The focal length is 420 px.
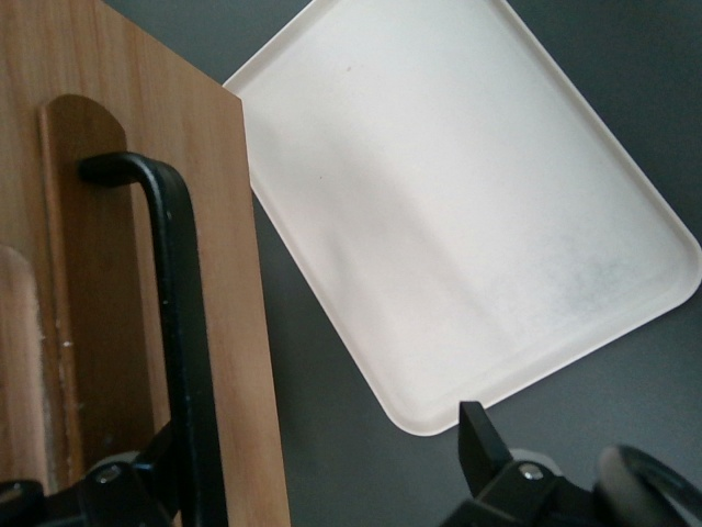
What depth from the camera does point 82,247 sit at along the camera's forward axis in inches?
5.30

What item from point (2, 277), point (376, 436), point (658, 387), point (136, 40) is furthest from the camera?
point (376, 436)

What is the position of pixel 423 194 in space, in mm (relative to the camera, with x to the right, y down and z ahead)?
(58, -59, 364)

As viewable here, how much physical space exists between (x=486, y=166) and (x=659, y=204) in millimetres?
128

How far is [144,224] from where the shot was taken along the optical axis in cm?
16.1

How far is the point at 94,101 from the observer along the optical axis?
14.9 centimetres

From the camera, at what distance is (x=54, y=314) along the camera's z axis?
126 mm

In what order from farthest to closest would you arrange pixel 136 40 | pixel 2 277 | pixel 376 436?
pixel 376 436 → pixel 136 40 → pixel 2 277

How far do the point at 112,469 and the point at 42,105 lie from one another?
0.11 metres

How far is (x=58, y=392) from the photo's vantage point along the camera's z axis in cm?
12.3

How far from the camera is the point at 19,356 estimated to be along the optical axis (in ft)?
0.39

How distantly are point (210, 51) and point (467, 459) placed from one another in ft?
1.48

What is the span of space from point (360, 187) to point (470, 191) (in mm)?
96

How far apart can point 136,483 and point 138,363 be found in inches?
2.46

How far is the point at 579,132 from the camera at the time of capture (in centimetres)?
32.6

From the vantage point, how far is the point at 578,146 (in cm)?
32.6

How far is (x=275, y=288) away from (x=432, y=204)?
0.554ft

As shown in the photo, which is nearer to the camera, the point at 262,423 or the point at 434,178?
the point at 262,423

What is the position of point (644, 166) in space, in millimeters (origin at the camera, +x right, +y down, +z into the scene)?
(215, -73, 313)

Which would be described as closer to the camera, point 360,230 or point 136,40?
point 136,40

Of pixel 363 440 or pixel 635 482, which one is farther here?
pixel 363 440

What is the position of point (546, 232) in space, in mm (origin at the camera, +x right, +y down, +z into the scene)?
(151, -25, 334)

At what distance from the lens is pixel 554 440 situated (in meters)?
0.34
